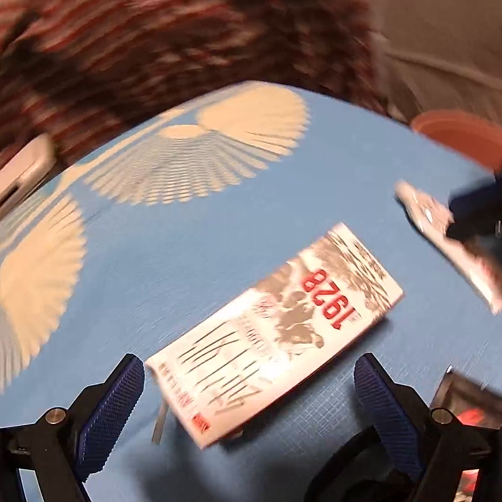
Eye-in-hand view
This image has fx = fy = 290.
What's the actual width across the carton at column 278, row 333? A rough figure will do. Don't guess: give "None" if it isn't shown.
5 cm

